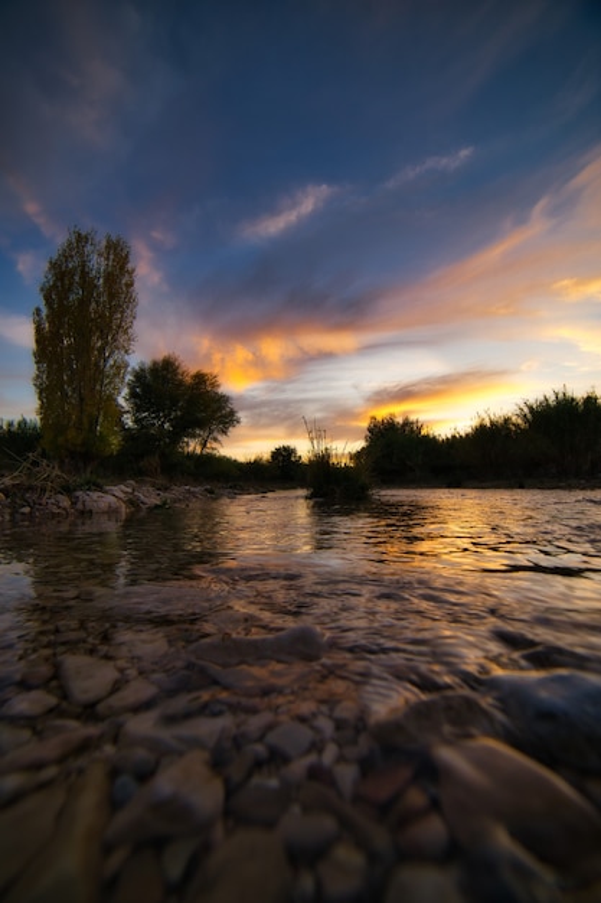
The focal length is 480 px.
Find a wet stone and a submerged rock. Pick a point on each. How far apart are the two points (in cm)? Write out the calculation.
Wet stone: pixel (172, 802), depth: about 60.4 cm
Submerged rock: pixel (263, 646), depth: about 100.5 cm
Offset in the image plane: about 8.9 cm
Depth offset = 100.5 - 60.4 = 40.1 cm
Distance = sqrt(offset in the image plane^2 + depth offset^2) = sqrt(8.9^2 + 40.1^2) = 41.1 cm
